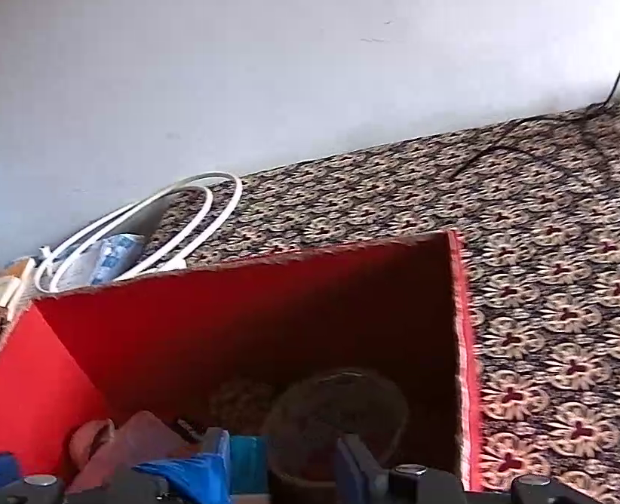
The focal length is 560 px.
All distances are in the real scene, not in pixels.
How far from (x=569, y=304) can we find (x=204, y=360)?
265mm

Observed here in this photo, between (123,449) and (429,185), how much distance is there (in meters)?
0.40

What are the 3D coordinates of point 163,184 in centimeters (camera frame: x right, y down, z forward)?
(-20.3, -9.6, 76.1)

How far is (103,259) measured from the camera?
0.68 meters

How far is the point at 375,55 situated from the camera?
62.4 centimetres

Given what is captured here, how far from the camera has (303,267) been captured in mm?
313

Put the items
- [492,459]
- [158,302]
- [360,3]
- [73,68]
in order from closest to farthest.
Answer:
[492,459] < [158,302] < [360,3] < [73,68]

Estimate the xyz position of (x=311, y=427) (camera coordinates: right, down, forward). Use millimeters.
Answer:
(1, 99, 309)

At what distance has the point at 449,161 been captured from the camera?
1.967 ft

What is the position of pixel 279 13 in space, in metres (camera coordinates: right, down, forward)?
(-0.033, -0.277, 0.611)

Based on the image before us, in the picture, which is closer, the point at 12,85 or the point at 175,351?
the point at 175,351

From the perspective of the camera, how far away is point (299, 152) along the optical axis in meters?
0.71

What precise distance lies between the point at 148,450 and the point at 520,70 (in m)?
0.56

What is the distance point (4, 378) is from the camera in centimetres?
32.4

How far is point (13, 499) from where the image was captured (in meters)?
0.07

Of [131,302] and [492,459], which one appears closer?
[492,459]

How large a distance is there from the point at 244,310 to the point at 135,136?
474 mm

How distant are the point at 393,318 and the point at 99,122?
0.56m

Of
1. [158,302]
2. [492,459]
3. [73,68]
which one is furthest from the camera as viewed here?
[73,68]

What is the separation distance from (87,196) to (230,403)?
556 mm

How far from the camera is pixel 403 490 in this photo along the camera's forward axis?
0.09 m

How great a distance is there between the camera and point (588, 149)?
1.762 feet

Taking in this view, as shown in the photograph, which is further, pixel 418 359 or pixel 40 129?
pixel 40 129
